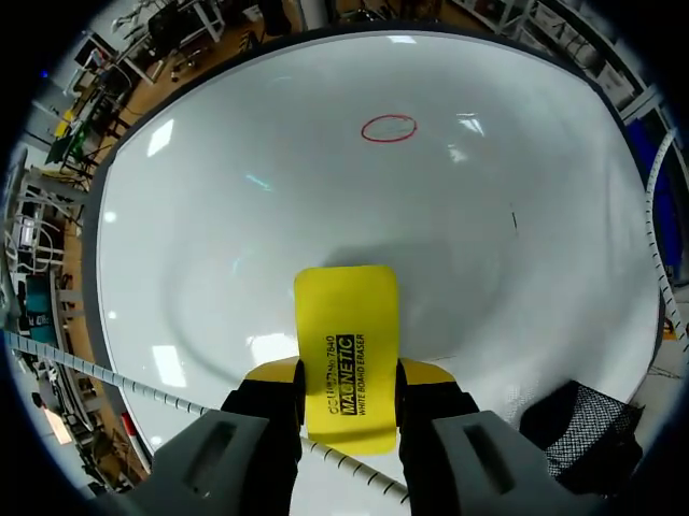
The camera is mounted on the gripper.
Input: I want the one farther from the camera, the surface at column 174, row 345 or the eraser at column 346, row 312. Tell me briefly.
Output: The surface at column 174, row 345, by depth.
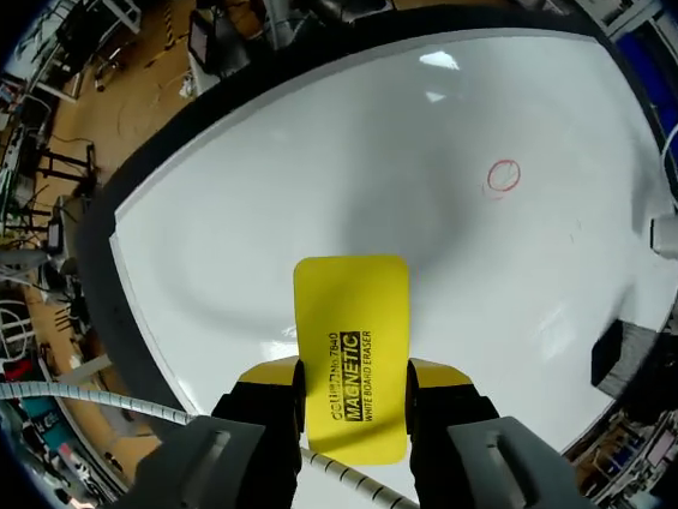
Input: I want the one farther from the camera, the surface at column 166, row 211 or the surface at column 399, row 385. Tell me briefly.
Output: The surface at column 166, row 211, by depth.
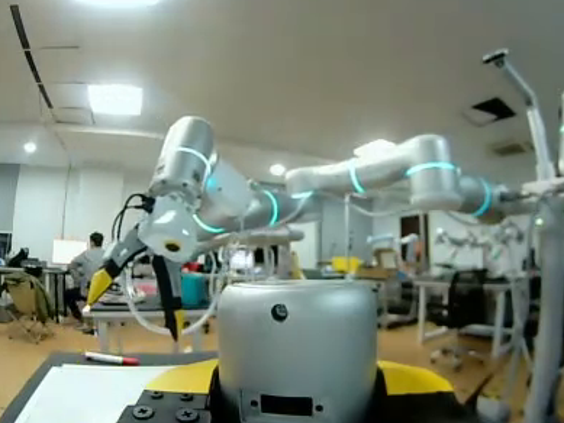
Input: I want the one farther from the camera, the probe at column 292, row 375 or the surface at column 476, row 246. Tell me briefly.
Output: The surface at column 476, row 246, by depth.
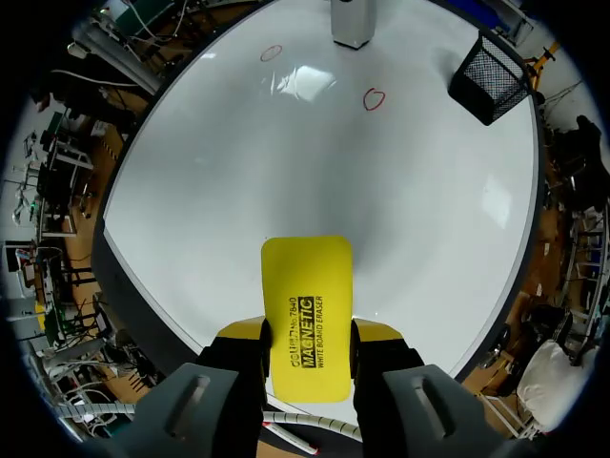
Input: I want the one farther from the camera, the surface at column 437, row 94 or the surface at column 162, row 307. Tell me briefly.
Output: The surface at column 162, row 307, by depth.
